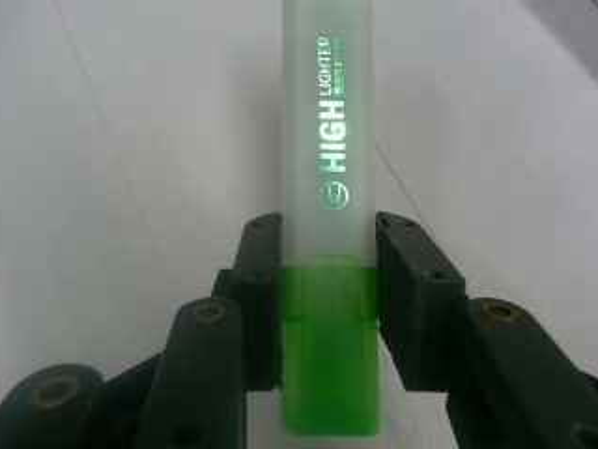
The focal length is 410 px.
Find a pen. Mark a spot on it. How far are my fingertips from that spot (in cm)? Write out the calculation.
Where the fingertips would meet: at (324, 247), depth ≈ 11.2 cm
Pen: at (327, 232), depth ≈ 8.4 cm
Ahead = object depth − fingertip depth = 8.4 − 11.2 = -2.8 cm
Right of the fingertips ≈ -0.2 cm
Down from the fingertips ≈ -0.5 cm
Straight-line distance = √(ahead² + right² + down²) = √((-2.8)² + (-0.2)² + (-0.5)²) = 2.9 cm
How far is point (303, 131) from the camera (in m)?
0.088
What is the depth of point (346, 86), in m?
0.088
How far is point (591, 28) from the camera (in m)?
0.165
